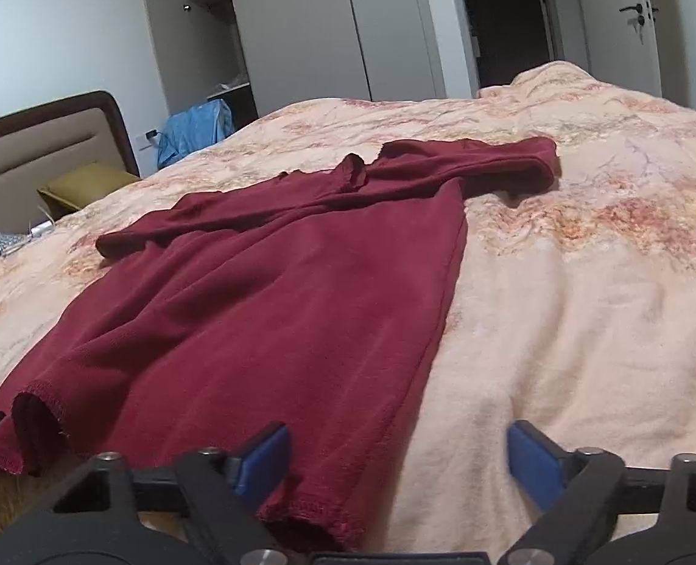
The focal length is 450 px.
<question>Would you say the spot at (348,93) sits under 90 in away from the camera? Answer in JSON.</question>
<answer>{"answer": false}</answer>
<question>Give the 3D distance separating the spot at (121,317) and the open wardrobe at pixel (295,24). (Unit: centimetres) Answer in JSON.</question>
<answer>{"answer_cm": 304}</answer>
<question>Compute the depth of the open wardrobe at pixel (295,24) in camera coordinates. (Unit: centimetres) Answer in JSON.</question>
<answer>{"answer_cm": 275}</answer>
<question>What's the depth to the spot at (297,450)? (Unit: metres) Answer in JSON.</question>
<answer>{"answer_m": 0.16}</answer>
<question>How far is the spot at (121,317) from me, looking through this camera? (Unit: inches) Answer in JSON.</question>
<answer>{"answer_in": 12}</answer>
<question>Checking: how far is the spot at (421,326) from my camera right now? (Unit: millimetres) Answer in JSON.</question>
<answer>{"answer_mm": 208}</answer>
